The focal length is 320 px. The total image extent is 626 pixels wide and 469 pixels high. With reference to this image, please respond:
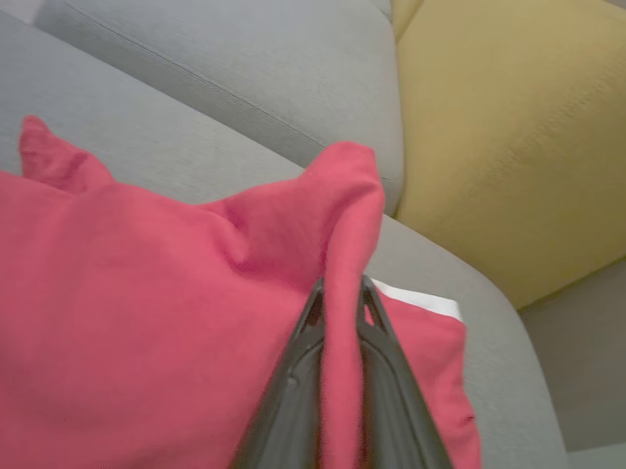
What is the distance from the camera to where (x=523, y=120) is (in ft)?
1.277

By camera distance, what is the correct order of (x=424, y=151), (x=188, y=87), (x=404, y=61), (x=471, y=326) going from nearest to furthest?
(x=471, y=326)
(x=188, y=87)
(x=424, y=151)
(x=404, y=61)

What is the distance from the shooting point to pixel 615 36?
0.338 metres

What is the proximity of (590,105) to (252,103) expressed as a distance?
15.92 inches

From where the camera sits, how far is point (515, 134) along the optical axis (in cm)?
39.6

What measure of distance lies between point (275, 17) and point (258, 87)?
217 mm

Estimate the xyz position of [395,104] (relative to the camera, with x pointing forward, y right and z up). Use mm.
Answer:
(683, 173, 271)

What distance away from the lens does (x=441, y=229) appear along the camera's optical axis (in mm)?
484

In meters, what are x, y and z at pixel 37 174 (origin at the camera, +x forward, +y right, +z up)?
(0.168, -0.135, 0.029)

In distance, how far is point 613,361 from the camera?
15.99 inches

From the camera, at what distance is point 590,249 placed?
1.424 feet

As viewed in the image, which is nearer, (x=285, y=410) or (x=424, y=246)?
(x=285, y=410)

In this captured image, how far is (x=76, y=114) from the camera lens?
0.241 m

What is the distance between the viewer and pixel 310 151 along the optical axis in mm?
468

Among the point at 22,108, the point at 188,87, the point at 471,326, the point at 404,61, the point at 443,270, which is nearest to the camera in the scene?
the point at 22,108

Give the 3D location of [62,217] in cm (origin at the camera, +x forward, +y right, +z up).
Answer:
(13.6, -10.0, 0.6)

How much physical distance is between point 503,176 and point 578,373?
331mm

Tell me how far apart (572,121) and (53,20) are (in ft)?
2.027

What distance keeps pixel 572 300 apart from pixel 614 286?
0.213 ft

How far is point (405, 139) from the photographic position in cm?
67.4

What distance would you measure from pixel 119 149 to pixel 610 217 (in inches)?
21.87

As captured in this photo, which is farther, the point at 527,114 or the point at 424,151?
the point at 424,151
